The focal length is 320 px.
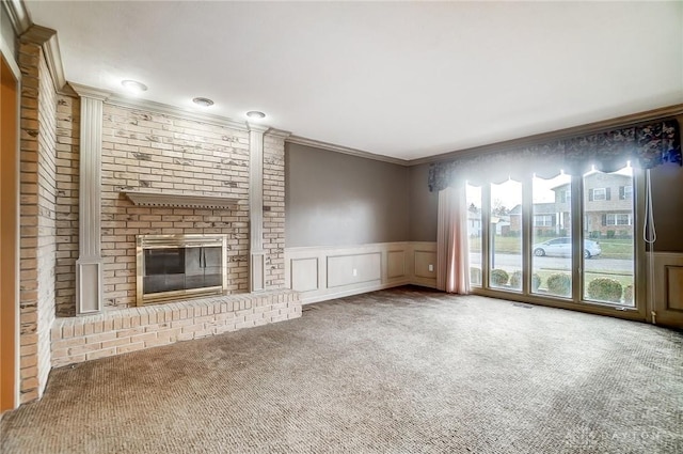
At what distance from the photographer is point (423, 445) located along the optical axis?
68.0 inches

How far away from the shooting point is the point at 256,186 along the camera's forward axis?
422cm

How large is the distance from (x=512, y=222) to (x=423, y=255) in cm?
172

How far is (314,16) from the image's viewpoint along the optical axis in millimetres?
2059

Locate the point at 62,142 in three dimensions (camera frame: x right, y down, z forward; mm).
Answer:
(-2618, -791, 3031)

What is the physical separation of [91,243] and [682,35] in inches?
200

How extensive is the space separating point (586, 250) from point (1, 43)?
601cm

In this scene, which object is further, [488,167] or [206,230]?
[488,167]

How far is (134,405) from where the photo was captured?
212 cm

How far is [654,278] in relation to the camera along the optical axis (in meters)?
3.87

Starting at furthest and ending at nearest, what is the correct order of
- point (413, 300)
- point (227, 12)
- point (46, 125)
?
point (413, 300)
point (46, 125)
point (227, 12)

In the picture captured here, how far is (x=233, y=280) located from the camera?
406 cm

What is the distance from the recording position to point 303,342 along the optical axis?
3.30 meters

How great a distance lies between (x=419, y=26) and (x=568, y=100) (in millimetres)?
2237

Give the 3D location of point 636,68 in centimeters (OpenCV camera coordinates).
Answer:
(249, -133, 273)

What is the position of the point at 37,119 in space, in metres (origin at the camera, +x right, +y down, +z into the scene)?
(-2.10, -0.75, 2.24)

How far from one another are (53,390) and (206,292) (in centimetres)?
165

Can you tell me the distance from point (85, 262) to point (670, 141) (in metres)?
6.36

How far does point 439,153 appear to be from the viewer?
229 inches

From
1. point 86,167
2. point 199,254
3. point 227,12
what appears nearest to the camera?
point 227,12

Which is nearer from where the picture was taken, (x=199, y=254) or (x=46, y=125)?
(x=46, y=125)

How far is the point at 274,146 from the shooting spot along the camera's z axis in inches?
173

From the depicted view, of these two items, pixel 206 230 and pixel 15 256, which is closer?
pixel 15 256
